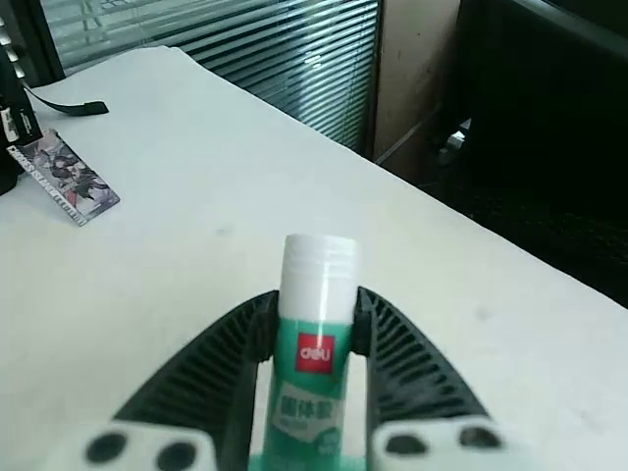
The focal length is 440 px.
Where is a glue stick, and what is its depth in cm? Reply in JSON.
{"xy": [311, 377], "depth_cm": 12.2}
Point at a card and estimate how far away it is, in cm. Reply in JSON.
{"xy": [65, 178], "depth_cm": 41.9}
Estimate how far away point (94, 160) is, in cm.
48.6
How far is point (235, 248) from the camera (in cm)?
43.1
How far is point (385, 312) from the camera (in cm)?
12.5
